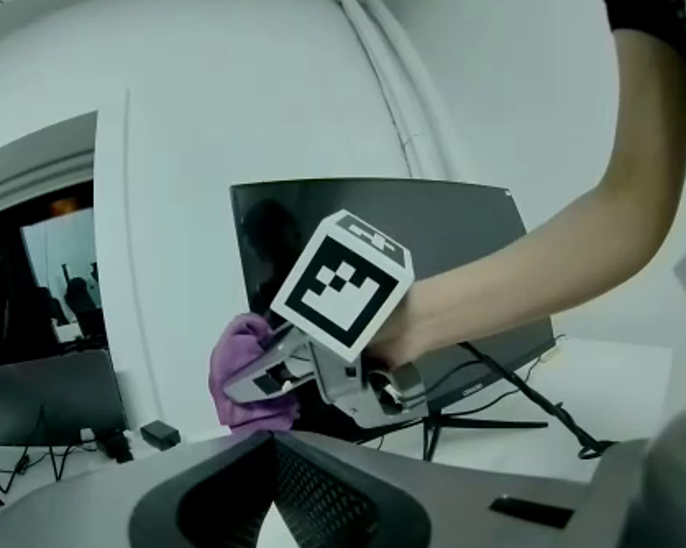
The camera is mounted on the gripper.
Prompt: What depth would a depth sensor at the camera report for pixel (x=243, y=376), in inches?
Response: The depth is 7.2 inches.

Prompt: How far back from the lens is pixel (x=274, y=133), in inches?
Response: Estimated at 30.4 inches.

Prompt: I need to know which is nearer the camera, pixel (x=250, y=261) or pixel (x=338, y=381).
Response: Closer: pixel (x=338, y=381)

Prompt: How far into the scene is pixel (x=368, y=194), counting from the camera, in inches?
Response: About 15.6 inches.

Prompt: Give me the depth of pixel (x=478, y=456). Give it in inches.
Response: Maybe 13.2 inches.

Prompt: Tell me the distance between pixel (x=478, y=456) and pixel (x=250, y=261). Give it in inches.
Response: It comes to 18.4 inches.

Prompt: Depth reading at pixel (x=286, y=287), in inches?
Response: Roughly 5.9 inches.

